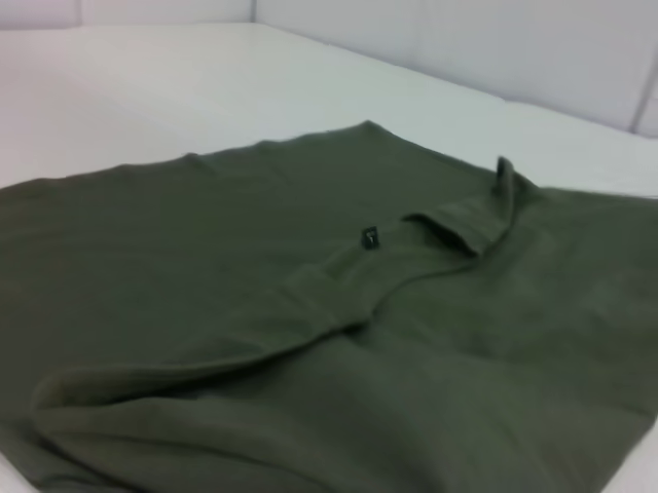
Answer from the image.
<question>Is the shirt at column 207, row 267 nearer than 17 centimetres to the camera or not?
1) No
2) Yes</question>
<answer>1) No</answer>
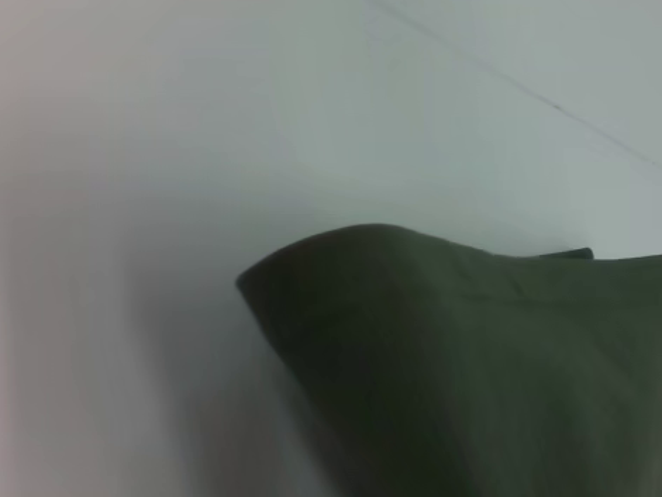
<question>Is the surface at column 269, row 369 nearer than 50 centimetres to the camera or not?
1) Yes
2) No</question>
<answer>1) Yes</answer>
